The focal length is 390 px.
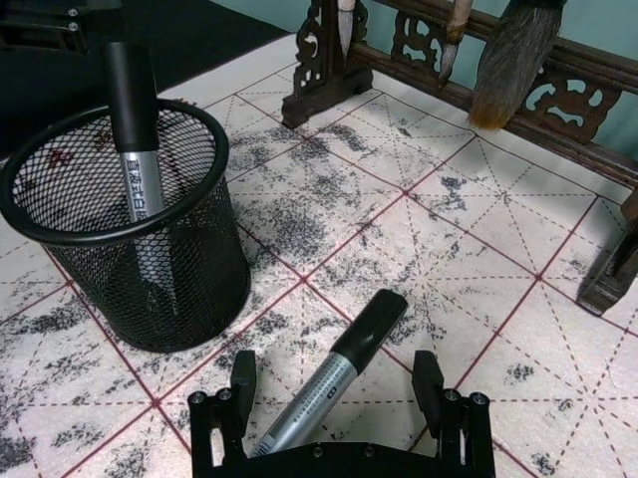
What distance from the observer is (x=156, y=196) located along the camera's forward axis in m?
0.183

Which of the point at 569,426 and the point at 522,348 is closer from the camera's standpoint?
the point at 569,426

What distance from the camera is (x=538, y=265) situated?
0.240 meters

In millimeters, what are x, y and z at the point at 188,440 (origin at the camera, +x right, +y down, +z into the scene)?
(-59, 93, 179)

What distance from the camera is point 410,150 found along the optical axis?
312 millimetres

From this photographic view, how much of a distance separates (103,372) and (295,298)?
0.107m

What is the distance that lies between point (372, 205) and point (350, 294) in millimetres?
74

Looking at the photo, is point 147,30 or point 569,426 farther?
point 147,30

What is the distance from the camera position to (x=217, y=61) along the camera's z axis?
41.1 centimetres

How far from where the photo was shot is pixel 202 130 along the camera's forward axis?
7.13 inches

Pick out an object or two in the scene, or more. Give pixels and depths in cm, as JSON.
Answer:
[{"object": "marker", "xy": [325, 388], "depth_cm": 18.0}]

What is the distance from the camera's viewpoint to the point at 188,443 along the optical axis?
7.03 inches

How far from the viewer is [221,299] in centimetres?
20.1

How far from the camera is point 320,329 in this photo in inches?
8.46

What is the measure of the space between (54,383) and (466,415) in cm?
19.3

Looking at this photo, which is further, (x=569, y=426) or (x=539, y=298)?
(x=539, y=298)

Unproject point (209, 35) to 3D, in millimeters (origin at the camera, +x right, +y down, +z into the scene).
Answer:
(-124, -237, 453)

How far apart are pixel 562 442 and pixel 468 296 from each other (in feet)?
0.267
